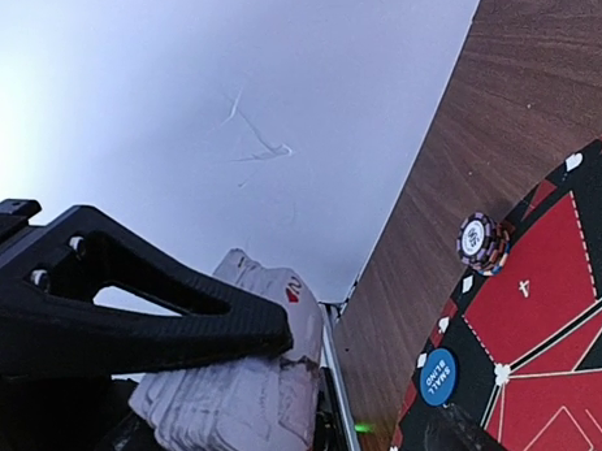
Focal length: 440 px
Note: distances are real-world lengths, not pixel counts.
How far would I have to move to get from pixel column 340, row 365 to pixel column 382, row 11 in a straight line?
43.7 cm.
Tell me the distance between the camera and pixel column 259, row 21.
46.6 cm.
What distance is pixel column 195, row 394 from the camera at?
9.1 cm.
Is pixel column 340, row 365 nearer to the camera than pixel column 483, row 57, or the other way round?
Pixel column 483, row 57.
More than 60 cm between the camera and pixel column 129, row 52? (Y/N)
N.
Pixel column 390, row 16 is how far from the camera?
47.4 cm.
How far does pixel column 382, row 11 lie from the point of view of this shot?
47.0 cm.
what is distance between pixel column 259, row 21 and pixel column 195, row 394
46.2 cm.
